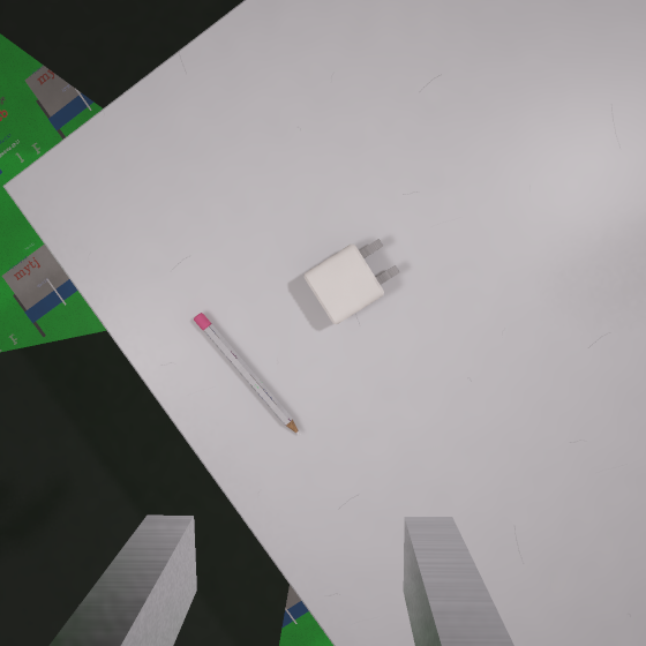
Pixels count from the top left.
Vertically, in the tool's frame, how far is it from the tool tip's line to the charger, in mm?
=> 57 mm up.
State the lateral offset of the charger with respect to the gripper tips. Answer in mm.
=> 18 mm to the right.
How big is the gap between the gripper tips and the point at 103,171, in mm?
=> 327 mm.
